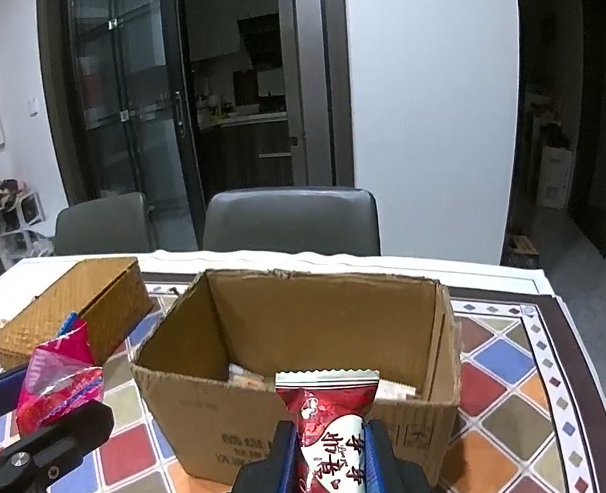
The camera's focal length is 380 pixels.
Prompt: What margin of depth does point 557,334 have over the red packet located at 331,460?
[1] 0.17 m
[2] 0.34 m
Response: [2]

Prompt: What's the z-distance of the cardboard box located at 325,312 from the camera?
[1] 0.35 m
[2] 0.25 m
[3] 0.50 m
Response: [1]

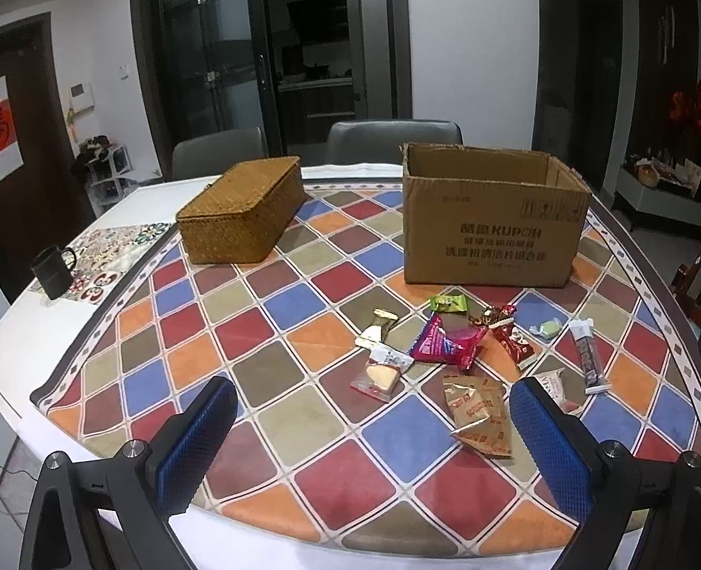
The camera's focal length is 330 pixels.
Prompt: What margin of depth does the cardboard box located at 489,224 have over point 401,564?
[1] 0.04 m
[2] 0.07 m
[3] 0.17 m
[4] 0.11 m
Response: [3]

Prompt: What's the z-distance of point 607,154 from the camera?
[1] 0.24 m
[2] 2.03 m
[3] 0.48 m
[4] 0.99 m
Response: [2]

